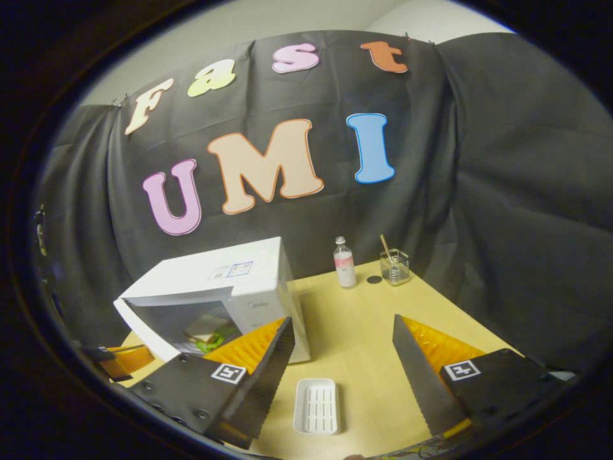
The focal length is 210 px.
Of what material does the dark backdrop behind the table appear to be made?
Black fabric
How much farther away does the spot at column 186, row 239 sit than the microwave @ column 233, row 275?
About 0.362 metres.
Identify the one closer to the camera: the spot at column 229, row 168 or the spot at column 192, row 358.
the spot at column 192, row 358
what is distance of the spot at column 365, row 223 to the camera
0.751 metres, roughly.
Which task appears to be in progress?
Possibly moving items around a microwave
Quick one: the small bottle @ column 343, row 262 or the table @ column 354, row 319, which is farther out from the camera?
The small bottle is deeper.
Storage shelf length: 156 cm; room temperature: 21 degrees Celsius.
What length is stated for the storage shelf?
The stated length of the storage shelf is 156 cm.
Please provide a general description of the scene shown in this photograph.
A two-jawed gripper faces a light wooden-looking table that holds a white microwave, a bottle, a clear container with a stick in it and a small white tray. Behind the table hangs a dark cloth decorated with large colourful letters. The view is rounded and dark at the edges, as if taken through a fisheye lens.
